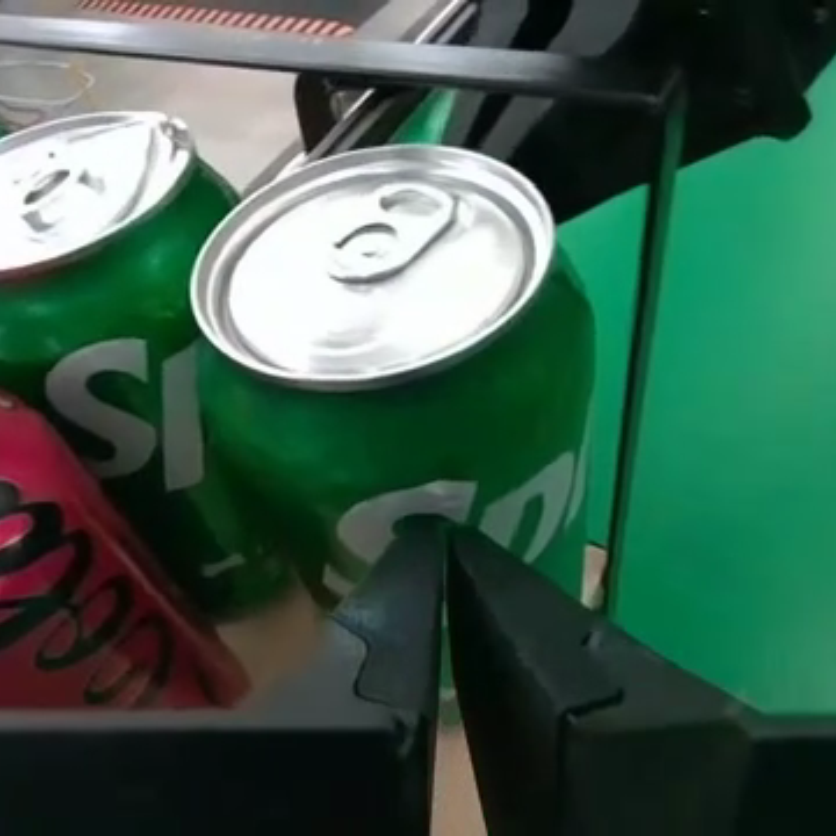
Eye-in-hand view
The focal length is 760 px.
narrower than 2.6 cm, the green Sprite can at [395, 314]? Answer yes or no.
no
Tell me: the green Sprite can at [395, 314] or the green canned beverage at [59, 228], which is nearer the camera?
I'd say the green Sprite can.
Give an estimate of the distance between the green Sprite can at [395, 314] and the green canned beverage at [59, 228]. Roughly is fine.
roughly 7 cm
